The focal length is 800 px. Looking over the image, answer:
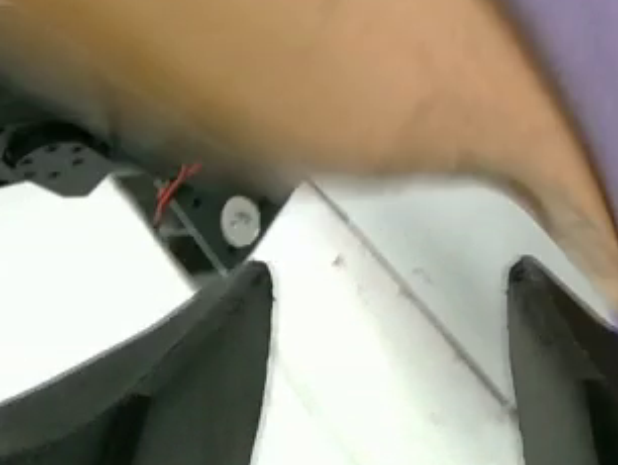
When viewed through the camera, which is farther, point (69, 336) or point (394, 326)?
point (69, 336)

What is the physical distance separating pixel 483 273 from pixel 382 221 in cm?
6.4

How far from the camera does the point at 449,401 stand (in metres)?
0.395

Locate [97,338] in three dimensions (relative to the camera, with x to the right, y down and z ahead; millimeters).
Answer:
(-144, 72, 583)

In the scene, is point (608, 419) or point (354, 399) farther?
point (354, 399)

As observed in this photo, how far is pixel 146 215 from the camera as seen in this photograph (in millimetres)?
545

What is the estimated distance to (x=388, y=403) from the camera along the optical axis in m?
0.420

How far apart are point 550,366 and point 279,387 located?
0.385m

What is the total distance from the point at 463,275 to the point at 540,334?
28.2 cm

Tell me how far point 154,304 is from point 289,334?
11.9 cm

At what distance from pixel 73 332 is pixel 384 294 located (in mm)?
280

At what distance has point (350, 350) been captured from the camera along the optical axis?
43.4cm

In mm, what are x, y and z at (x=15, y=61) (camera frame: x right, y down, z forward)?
(-136, -80, 386)

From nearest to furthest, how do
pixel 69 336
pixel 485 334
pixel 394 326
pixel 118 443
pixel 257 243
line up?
pixel 118 443 < pixel 485 334 < pixel 394 326 < pixel 257 243 < pixel 69 336

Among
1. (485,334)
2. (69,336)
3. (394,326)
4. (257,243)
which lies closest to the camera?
(485,334)

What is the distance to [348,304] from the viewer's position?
1.420 ft

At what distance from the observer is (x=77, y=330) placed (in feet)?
1.966

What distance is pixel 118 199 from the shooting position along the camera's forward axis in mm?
560

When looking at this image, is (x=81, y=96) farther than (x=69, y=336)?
No

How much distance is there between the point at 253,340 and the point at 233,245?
366 mm

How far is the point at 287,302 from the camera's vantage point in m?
0.462

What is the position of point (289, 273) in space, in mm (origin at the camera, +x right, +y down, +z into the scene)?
(-10, 23, 459)

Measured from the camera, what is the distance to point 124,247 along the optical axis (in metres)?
0.558
